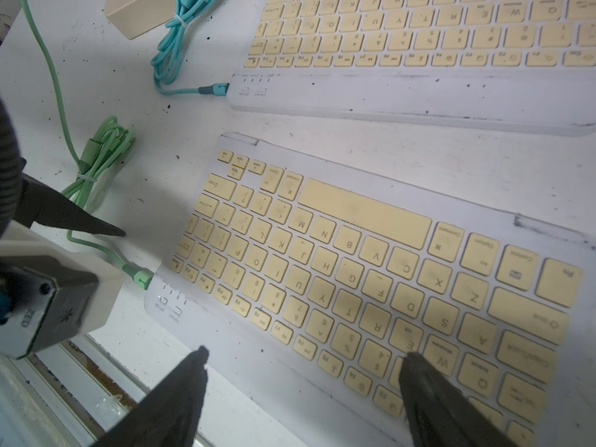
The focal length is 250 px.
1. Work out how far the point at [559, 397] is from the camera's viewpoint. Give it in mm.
About 115 mm.
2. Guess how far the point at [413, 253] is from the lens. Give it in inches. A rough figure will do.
About 6 in.
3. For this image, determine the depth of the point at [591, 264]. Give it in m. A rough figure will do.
About 0.12 m.
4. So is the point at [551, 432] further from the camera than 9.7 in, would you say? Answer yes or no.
No.
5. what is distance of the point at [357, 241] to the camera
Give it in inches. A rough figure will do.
About 6 in.
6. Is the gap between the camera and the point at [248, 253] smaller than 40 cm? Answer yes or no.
Yes.
